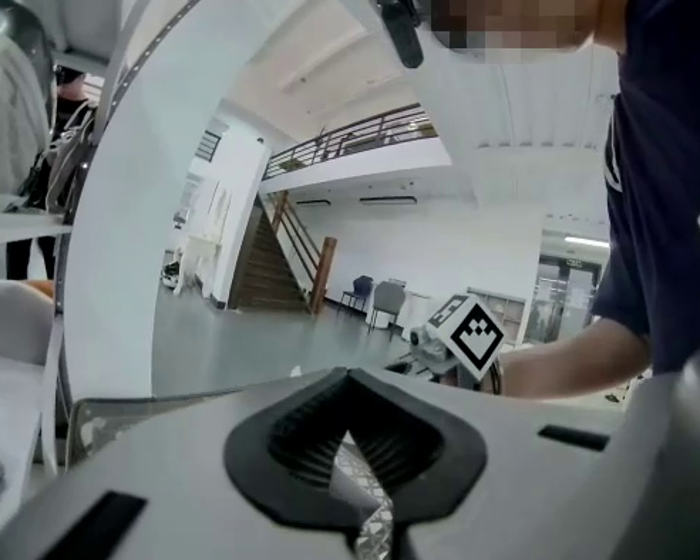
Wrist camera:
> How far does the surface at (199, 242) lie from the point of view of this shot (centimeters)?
233.2 centimeters
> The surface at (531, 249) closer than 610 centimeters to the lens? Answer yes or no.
yes
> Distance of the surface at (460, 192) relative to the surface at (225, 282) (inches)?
147.9 inches
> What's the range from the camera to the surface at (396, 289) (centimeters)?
291.4 centimeters
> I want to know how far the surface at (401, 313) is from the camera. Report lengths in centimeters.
337.2 centimeters
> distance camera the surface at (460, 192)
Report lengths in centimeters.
322.0 centimeters
